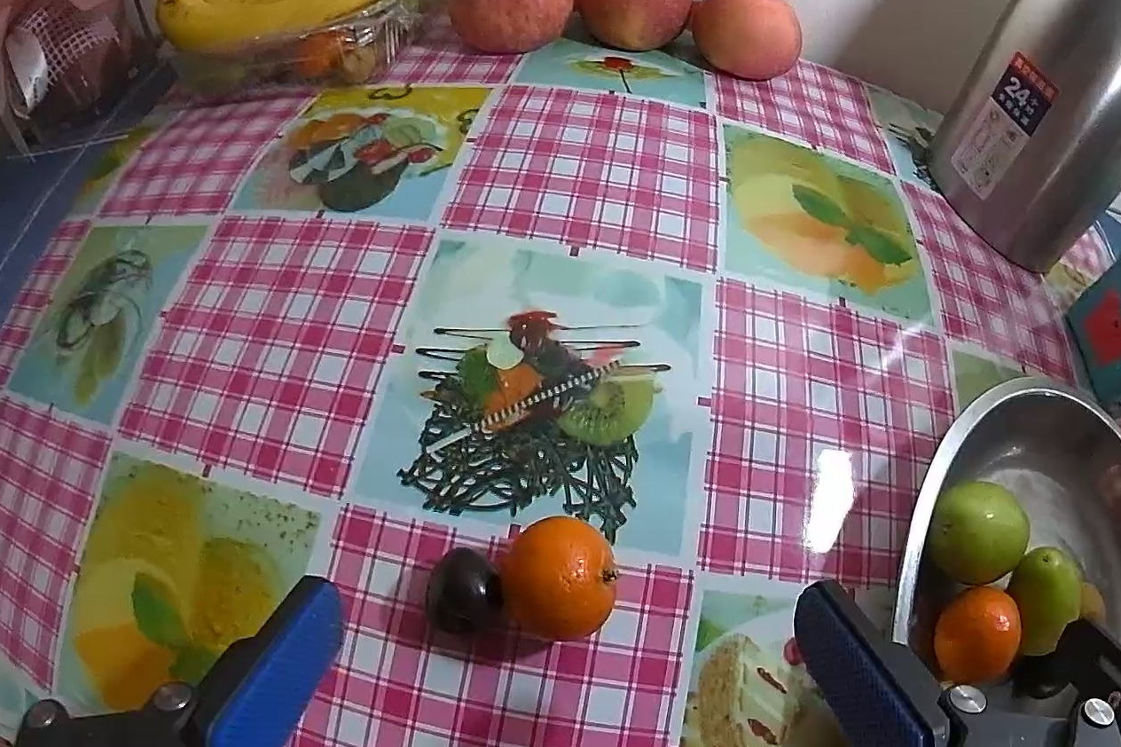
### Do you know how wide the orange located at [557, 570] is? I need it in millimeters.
32mm

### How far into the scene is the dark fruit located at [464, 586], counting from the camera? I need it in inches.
5.8in

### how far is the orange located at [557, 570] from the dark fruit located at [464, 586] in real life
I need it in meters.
0.028m

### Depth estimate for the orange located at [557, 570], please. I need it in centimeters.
14.1cm

